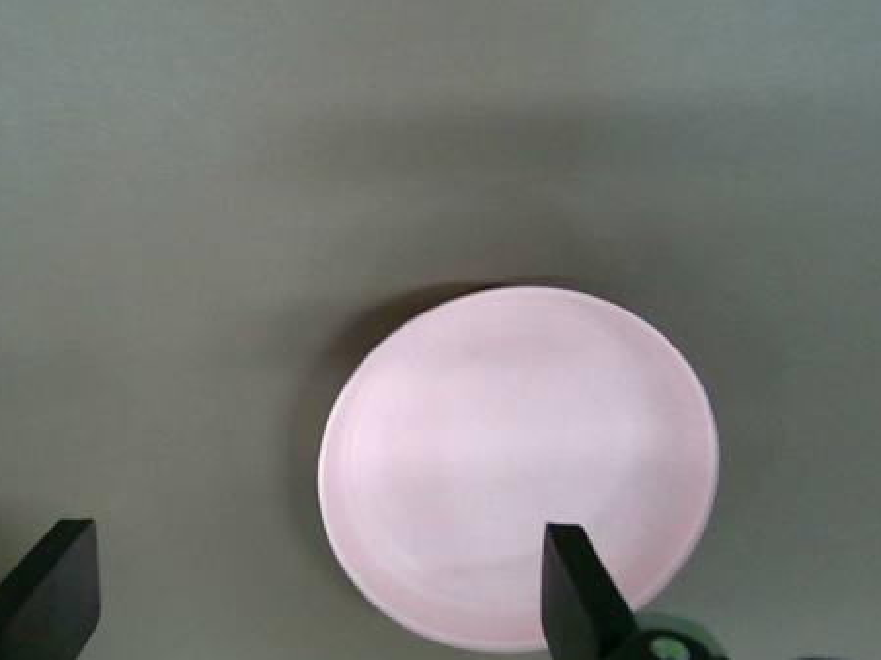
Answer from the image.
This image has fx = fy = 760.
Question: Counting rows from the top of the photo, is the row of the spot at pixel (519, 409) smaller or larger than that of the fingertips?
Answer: smaller

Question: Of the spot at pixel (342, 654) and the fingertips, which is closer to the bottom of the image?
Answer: the spot at pixel (342, 654)

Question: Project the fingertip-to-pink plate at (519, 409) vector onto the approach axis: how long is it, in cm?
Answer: 23

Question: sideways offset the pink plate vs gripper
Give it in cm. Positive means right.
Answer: +9

